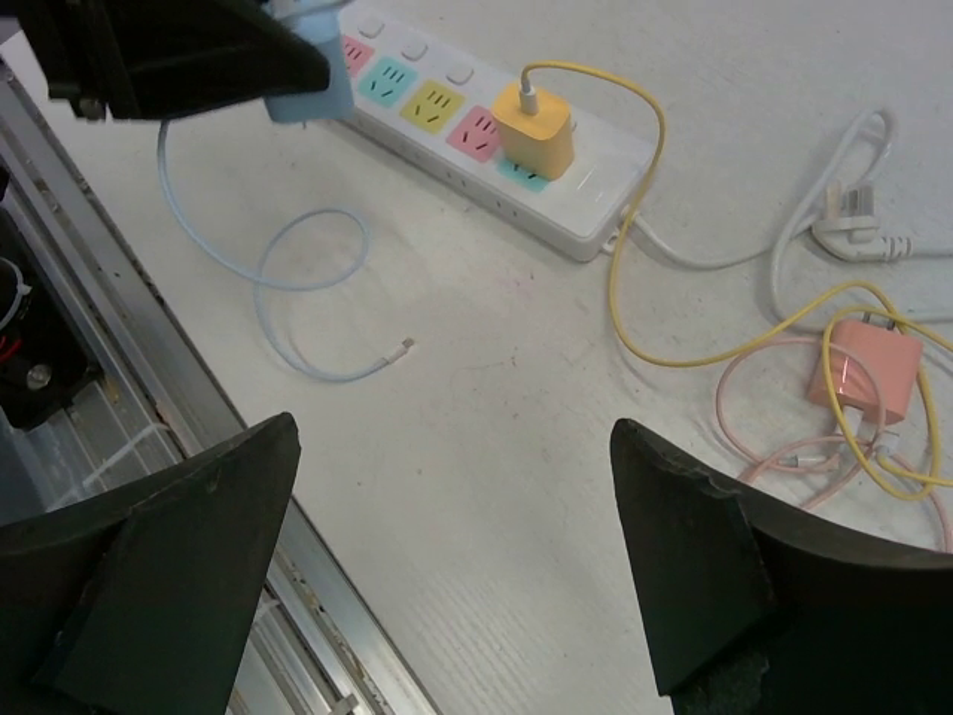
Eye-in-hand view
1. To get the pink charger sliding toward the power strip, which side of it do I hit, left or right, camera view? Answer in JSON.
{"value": "right"}
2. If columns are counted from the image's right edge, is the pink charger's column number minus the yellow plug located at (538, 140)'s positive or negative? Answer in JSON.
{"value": "negative"}
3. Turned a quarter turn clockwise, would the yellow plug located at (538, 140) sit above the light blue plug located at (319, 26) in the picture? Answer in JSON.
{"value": "no"}
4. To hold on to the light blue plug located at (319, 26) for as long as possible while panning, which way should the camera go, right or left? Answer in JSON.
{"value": "left"}
